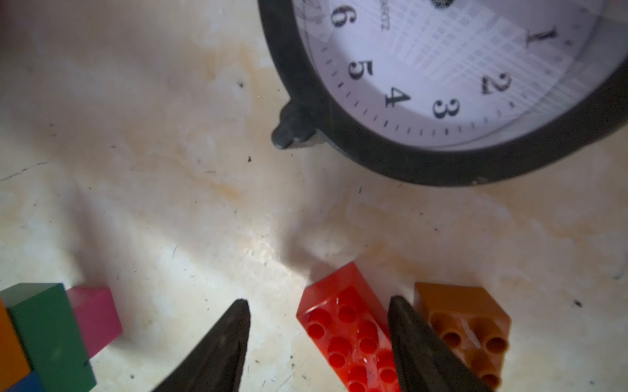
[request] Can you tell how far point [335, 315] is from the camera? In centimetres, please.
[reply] 9.9 centimetres
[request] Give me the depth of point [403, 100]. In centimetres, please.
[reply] 7.2 centimetres
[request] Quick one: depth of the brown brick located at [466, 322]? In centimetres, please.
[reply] 8.9 centimetres
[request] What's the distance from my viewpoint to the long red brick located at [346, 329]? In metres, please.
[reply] 0.099 metres
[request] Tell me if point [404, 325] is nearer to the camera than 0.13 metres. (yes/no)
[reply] yes
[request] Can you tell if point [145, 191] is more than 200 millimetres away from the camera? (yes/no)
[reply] no
